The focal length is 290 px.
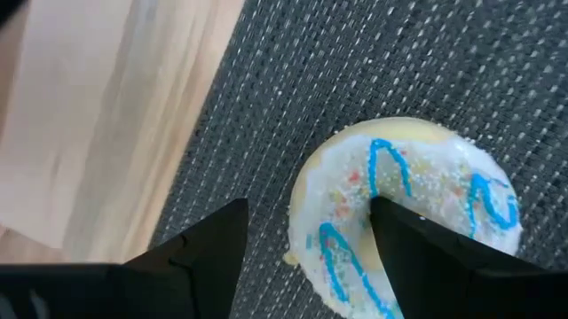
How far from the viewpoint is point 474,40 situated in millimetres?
112

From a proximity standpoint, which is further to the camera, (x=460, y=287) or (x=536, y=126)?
(x=536, y=126)

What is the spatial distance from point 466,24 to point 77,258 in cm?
20.9

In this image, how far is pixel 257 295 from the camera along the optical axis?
143 millimetres

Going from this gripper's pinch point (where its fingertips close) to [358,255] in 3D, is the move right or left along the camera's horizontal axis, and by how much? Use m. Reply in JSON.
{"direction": "right", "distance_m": 0.018}

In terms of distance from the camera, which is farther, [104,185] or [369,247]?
[104,185]

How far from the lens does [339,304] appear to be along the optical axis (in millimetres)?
112

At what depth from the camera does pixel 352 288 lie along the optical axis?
0.111m

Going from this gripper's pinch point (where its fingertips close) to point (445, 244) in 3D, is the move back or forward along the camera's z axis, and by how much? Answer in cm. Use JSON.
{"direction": "back", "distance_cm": 4.1}

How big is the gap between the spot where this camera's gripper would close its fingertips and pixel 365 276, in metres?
0.032

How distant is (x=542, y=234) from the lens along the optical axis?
0.126 metres

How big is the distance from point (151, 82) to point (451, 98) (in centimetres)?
12.7

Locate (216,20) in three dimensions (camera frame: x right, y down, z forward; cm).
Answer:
(-2.8, -5.9, 11.8)

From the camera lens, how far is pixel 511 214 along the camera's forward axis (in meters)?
0.099

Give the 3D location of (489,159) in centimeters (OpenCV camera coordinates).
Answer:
(7.2, -0.1, 10.1)

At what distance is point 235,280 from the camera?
3.61 inches

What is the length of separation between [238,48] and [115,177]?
0.274 ft

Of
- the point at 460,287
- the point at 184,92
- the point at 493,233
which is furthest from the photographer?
the point at 184,92

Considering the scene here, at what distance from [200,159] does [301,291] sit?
8.0 centimetres

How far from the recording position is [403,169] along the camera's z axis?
10.3 cm

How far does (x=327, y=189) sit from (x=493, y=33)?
89 mm

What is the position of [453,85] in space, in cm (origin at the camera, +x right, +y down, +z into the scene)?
(6.8, -3.1, 11.6)

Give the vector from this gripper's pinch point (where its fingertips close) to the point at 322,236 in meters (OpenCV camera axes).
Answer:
(0.004, 0.009, 0.001)

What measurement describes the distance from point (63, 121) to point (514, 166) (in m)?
0.201

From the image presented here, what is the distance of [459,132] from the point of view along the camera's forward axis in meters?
0.119

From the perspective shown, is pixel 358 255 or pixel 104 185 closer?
pixel 358 255

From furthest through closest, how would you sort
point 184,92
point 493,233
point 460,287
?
point 184,92 > point 493,233 > point 460,287
